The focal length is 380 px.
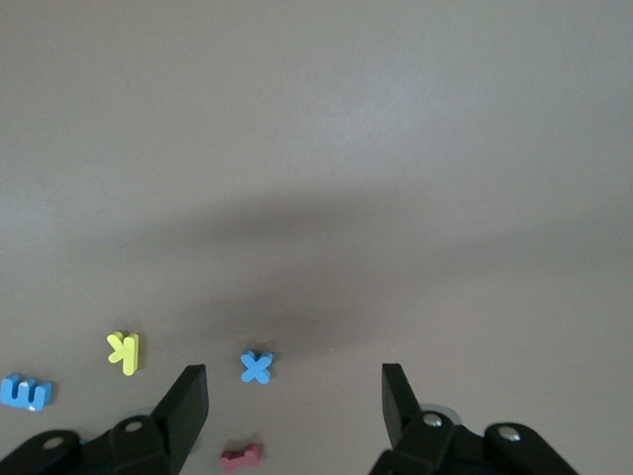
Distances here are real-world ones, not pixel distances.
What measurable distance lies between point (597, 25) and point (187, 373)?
1.081 ft

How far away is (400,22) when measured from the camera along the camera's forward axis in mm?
260

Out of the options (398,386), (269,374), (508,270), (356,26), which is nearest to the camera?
(398,386)

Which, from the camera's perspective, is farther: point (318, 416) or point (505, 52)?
point (318, 416)

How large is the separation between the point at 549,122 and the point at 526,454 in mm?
251

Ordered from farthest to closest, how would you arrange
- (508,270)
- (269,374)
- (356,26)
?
(269,374) → (508,270) → (356,26)

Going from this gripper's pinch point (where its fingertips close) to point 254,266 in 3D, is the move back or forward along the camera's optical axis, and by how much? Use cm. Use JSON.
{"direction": "forward", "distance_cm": 13.2}

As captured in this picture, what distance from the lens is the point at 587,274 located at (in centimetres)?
29.1

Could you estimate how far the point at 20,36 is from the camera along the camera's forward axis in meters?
0.269

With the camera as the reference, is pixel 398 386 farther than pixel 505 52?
No

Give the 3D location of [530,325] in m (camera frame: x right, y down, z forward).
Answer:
(0.167, 0.068, 0.300)

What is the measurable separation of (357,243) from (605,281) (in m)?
0.193

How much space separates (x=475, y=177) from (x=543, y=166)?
0.050 metres

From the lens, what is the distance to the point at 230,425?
0.323 metres

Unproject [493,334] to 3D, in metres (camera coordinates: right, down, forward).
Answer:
(0.138, 0.076, 0.302)

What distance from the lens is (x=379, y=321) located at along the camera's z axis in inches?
11.89

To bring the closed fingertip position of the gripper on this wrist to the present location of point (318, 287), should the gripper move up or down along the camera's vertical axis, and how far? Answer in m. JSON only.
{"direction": "up", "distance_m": 0.022}

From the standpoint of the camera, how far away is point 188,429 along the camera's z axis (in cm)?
13.2

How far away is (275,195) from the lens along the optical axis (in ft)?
0.937

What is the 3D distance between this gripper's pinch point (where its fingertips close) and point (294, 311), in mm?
139

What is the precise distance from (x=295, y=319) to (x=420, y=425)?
7.92 inches

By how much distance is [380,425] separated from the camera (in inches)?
12.58

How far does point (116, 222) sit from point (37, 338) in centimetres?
12.4

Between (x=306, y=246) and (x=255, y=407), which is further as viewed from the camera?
(x=255, y=407)

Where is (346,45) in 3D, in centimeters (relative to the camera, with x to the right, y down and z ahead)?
(1.9, -13.5, 26.4)

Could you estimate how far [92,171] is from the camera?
28.6 centimetres

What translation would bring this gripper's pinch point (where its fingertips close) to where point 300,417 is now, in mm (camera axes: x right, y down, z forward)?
(-5, 90, 156)
